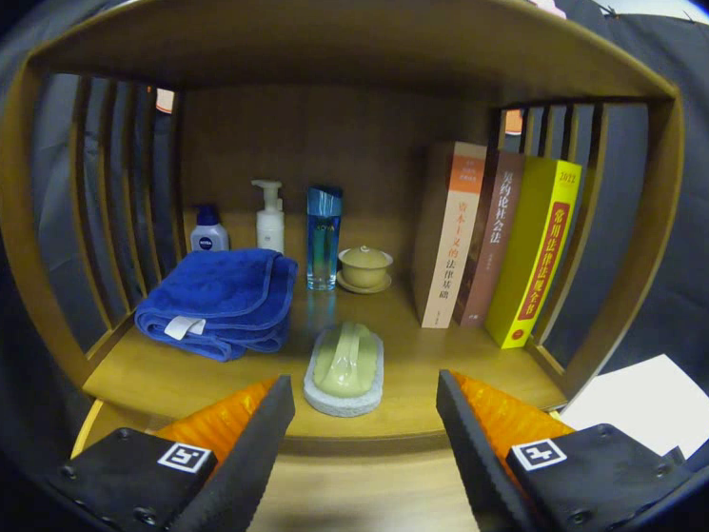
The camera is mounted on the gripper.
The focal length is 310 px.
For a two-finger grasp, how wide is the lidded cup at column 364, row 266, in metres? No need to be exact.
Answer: 0.08 metres.
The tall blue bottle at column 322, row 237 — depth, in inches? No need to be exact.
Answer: 19 inches.
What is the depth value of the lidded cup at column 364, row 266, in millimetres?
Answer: 466 millimetres.
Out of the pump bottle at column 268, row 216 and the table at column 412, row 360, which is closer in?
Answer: The table.
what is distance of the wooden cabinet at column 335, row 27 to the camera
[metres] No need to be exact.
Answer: 0.19 metres.
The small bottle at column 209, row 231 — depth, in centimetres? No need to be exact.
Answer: 46 centimetres.
